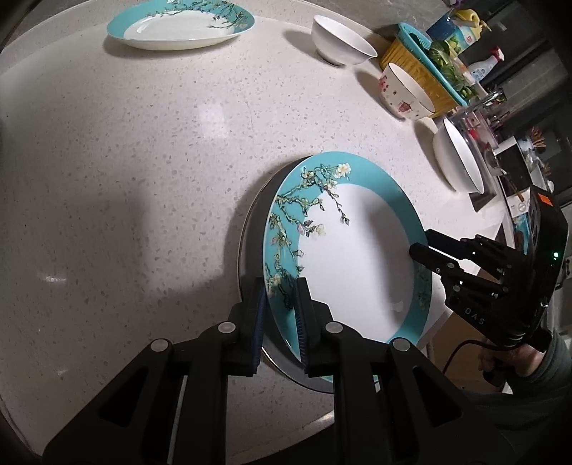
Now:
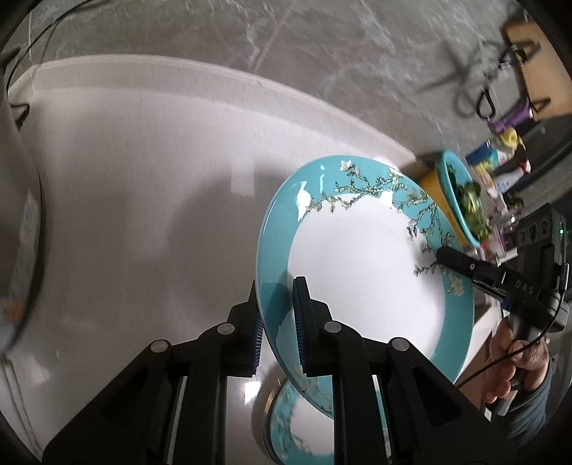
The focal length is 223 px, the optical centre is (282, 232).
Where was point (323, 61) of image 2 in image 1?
out of view
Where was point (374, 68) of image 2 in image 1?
out of view
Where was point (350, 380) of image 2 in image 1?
on the gripper
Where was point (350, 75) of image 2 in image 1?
out of view
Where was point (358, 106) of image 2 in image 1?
out of view
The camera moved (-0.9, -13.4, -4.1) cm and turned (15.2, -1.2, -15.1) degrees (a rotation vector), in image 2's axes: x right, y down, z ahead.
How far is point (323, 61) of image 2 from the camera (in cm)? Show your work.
Same point in image 1: out of view, so can't triangulate
Depth by eye ≈ 30.1 cm
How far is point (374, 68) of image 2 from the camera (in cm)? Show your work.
Same point in image 1: out of view, so can't triangulate
Depth by eye ≈ 28.8 cm
